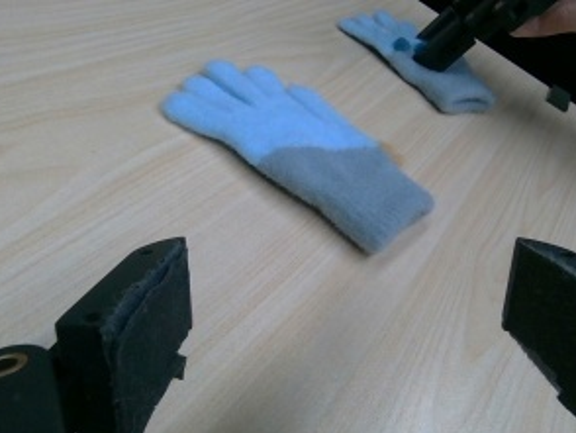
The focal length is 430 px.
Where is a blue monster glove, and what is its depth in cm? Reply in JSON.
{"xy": [273, 120], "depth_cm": 20.9}
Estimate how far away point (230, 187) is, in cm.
18.6
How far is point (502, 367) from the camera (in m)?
0.177
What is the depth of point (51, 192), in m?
0.153
